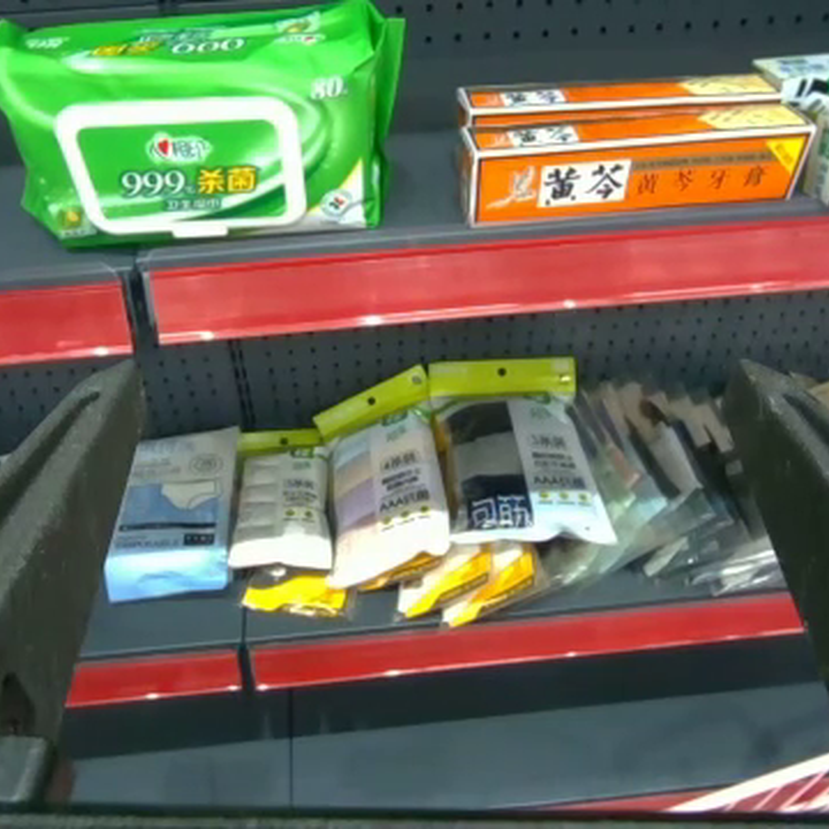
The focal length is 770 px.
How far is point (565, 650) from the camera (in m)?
0.72
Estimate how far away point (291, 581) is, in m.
0.75
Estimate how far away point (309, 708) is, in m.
1.05
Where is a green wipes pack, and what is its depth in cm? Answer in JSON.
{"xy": [199, 123], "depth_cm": 36.4}
